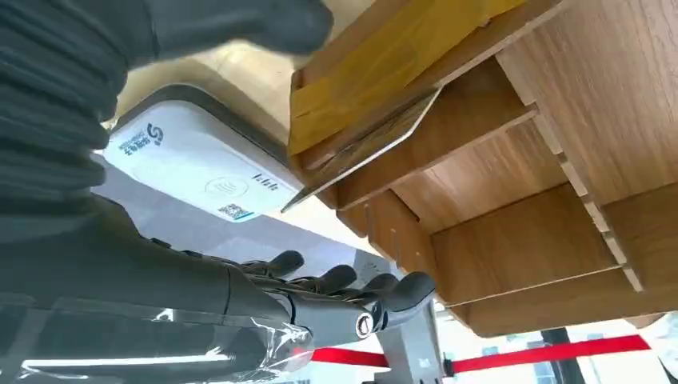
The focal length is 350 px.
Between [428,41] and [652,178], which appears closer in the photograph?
[428,41]

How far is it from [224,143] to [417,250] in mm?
137

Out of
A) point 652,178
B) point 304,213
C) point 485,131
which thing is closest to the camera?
point 485,131

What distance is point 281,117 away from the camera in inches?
9.17

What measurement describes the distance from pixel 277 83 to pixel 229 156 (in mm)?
56

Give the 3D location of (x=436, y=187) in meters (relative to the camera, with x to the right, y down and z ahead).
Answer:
(0.059, -0.004, 0.208)

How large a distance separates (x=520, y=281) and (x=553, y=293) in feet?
0.092

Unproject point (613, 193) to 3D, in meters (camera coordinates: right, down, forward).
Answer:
(0.152, -0.001, 0.190)

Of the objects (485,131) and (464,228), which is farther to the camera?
(464,228)

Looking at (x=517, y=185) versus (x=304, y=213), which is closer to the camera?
(x=517, y=185)

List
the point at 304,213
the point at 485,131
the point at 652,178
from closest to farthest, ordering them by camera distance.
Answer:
the point at 485,131, the point at 652,178, the point at 304,213

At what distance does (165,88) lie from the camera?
0.197 m

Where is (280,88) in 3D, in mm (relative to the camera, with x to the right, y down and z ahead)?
(-36, -65, 212)

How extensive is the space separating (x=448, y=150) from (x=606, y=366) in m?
4.575

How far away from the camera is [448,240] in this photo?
22.7 cm

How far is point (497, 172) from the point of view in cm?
19.2

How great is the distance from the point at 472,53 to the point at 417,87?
2.1 cm

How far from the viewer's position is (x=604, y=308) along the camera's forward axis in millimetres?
180

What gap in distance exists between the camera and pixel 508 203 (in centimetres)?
20.7

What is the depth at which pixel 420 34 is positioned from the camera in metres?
0.131

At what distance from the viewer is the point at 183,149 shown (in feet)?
0.698

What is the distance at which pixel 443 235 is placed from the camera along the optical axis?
23.1 centimetres

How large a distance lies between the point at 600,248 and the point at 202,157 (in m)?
0.227
